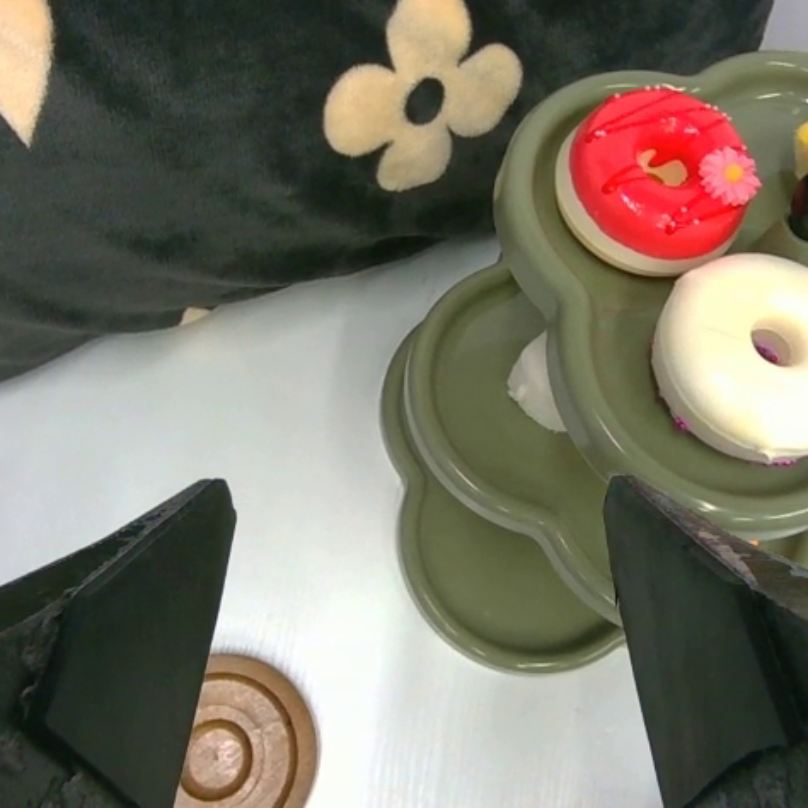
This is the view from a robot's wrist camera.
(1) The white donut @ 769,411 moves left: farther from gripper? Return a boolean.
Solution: false
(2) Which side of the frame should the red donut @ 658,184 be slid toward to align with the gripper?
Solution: left
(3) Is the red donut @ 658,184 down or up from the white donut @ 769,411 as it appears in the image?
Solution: up
